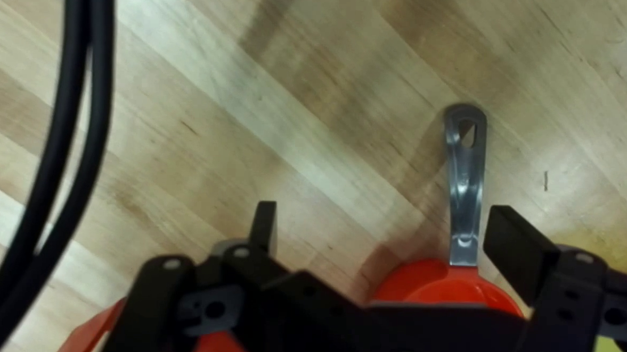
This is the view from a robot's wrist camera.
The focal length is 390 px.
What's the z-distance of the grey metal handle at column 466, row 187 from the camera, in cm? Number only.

18.3

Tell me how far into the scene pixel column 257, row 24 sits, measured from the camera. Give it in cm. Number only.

17.2

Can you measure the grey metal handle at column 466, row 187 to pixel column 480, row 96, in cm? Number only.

4.5

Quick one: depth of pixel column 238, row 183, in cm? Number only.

19.6

